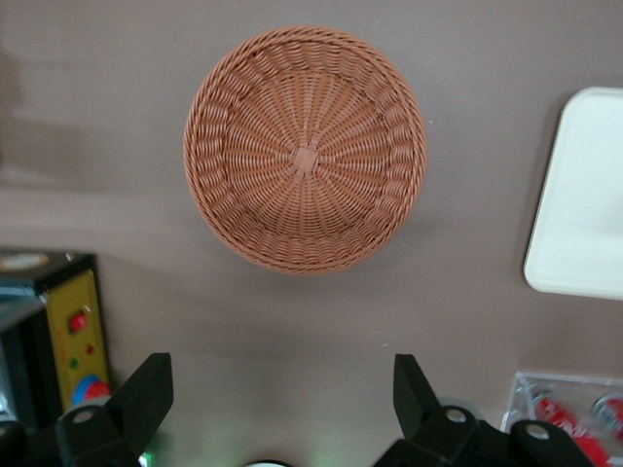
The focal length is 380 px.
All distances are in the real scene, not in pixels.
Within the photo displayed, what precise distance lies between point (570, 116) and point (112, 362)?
0.754 metres

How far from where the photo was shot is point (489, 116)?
47.5 cm

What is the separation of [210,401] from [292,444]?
0.156 metres

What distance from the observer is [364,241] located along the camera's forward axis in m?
0.486

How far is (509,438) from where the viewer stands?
100 mm

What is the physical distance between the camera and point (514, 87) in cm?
46.4

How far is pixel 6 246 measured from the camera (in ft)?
1.872

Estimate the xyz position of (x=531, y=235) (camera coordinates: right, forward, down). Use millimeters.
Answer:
(295, 510, -4)

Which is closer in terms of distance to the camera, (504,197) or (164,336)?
(504,197)

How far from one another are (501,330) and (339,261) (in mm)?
273

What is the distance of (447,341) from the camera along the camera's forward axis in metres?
0.563

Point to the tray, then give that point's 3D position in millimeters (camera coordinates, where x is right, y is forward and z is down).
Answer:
(584, 195), at (353, 489, -57)

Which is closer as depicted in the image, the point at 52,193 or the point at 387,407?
the point at 52,193

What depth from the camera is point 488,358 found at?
565 mm

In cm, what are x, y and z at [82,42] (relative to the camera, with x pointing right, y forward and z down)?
(-30.0, 48.6, -25.4)

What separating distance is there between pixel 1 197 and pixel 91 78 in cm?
23.0

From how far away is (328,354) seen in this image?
1.912 ft

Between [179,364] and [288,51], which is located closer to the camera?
[288,51]

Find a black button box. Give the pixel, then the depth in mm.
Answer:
(69, 341), 508 mm
